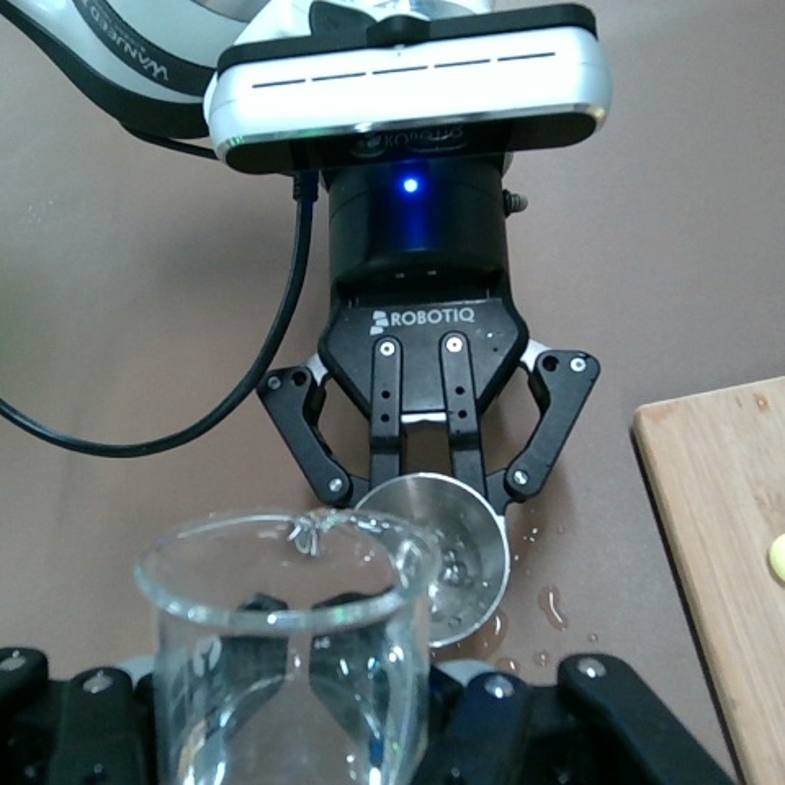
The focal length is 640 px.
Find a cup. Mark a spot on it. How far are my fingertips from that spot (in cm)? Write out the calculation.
Where the fingertips would meet: at (319, 625), depth ≈ 16.4 cm
Cup: at (293, 661), depth ≈ 11.4 cm
Forward = object depth − fingertip depth = 11.4 − 16.4 = -5.0 cm
Right of the fingertips ≈ -0.1 cm
Down from the fingertips ≈ -1.2 cm
Total distance = √(forward² + right² + down²) = √((-5.0)² + (-0.1)² + (-1.2)²) = 5.1 cm
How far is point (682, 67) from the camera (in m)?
0.410
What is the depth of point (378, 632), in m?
0.122
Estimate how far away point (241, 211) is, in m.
0.472
